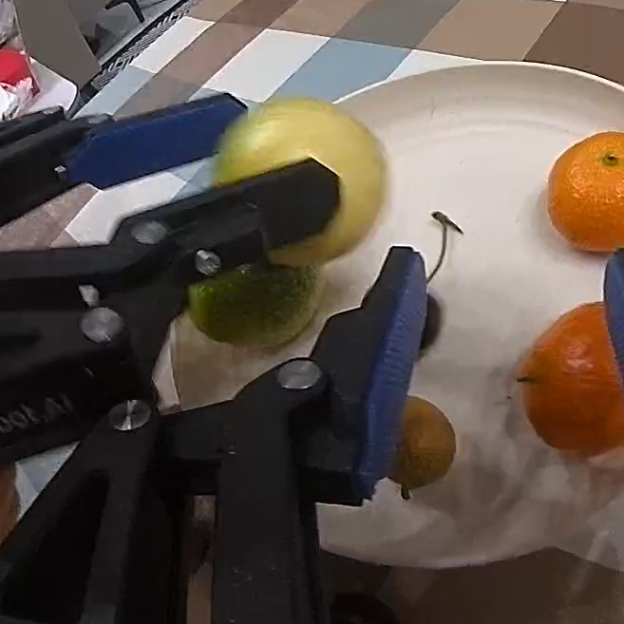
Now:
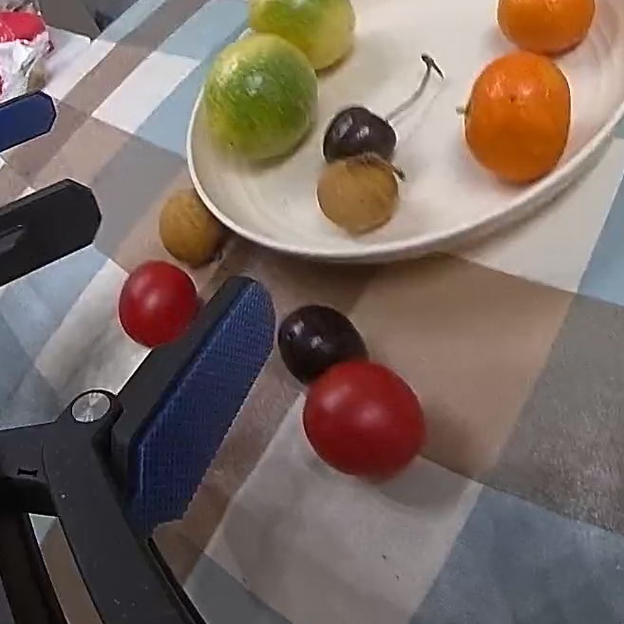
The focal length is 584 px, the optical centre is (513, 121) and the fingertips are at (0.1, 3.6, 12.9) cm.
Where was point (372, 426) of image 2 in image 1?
out of view
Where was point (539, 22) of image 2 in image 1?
[608, 221]
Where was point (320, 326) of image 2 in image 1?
[367, 622]
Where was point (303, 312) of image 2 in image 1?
[344, 602]
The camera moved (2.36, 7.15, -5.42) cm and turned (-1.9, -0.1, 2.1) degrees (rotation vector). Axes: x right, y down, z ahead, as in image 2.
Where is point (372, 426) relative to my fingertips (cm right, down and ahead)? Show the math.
Same point in image 1: out of view, so can't triangulate
Depth by eye ~ 13.7 cm
Right of the camera ~ -3.8 cm
Down from the camera ~ 8.1 cm
From the fingertips = (right, down, depth) - fingertips = (-3.8, 8.1, 13.7) - (0.1, 3.6, 12.9) = (-3.9, 4.5, 0.8) cm
Between the fingers? no
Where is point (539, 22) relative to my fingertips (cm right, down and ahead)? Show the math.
Same point in image 1: (608, 221)
Lens distortion: small
Without the rotation = (608, 221) rotated by (1.9, 0.1, -2.1) degrees = (612, 198)
Parallax in y = 198 - 22 = 176 px
Pixels from centre = 198 - 121 = 77 px
Depth = (focal length * move down - pixels from centre * move ahead) / parallax = (584 * 7.15 - 77 * (-5.42)) / 176 = (4175.6 - (-417.34)) / 176 = 4592.94 / 176 = 26.1 cm
Right of the camera = (x - centre x) * depth / focal length = (539 - 513) * 26.1 / 584 = 1.2 cm
Down from the camera = (y - centre y) * depth / focal length = (22 - 121) * 26.1 / 584 = -4.4 cm
From the fingertips = (right, down, depth) - fingertips = (1.2, -4.4, 26.1) - (0.1, 3.6, 12.9) = (1.1, -8.0, 13.2) cm
Between the fingers? no
